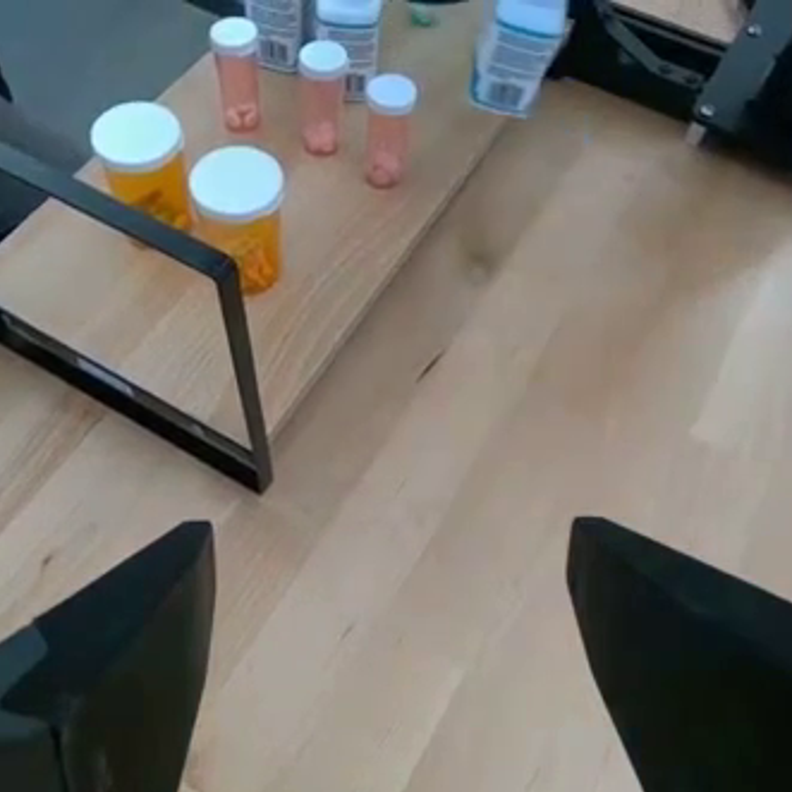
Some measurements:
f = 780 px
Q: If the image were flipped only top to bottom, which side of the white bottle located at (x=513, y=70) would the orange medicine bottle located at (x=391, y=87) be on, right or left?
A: left
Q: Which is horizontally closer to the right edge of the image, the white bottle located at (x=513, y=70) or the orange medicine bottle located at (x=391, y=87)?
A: the white bottle
